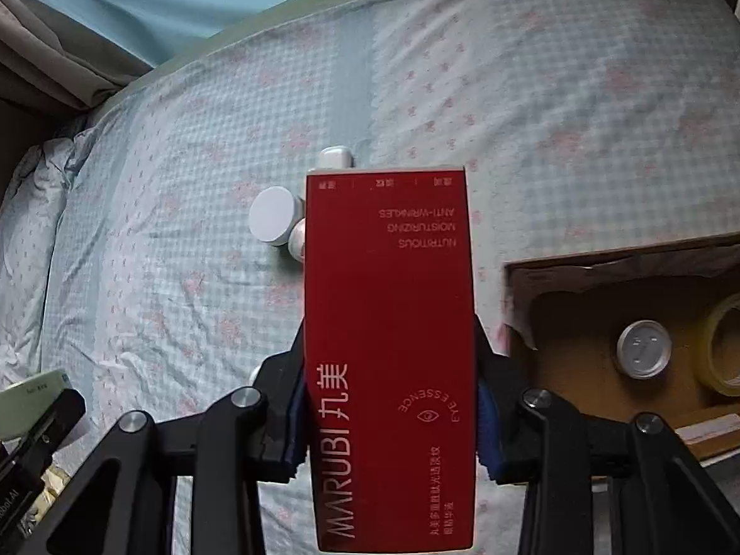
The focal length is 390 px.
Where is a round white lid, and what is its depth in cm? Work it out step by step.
Location: (274, 216)
Endpoints: (258, 239), (289, 190)
Size in pixels = sqrt((289 - 258)^2 + (239 - 190)^2) = 58 px
Physical size ≈ 6.9 cm
Distance = focal length * physical size / size in pixels = 390 * 6.9 / 58 = 46.4 cm
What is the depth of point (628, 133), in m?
0.363
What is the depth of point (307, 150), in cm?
51.7
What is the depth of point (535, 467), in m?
0.062
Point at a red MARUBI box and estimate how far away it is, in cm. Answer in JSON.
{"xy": [391, 331], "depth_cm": 8.7}
